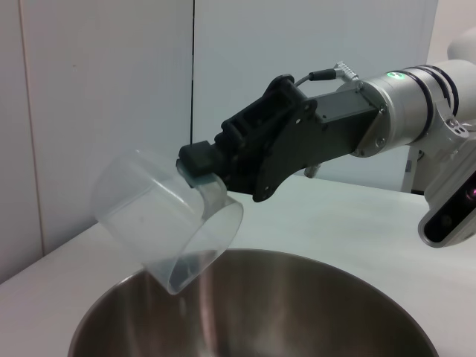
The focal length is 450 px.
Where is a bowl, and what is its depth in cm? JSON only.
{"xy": [297, 297], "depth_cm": 37.4}
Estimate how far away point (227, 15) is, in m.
0.79
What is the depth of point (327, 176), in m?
0.84
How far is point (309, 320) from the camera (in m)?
0.37
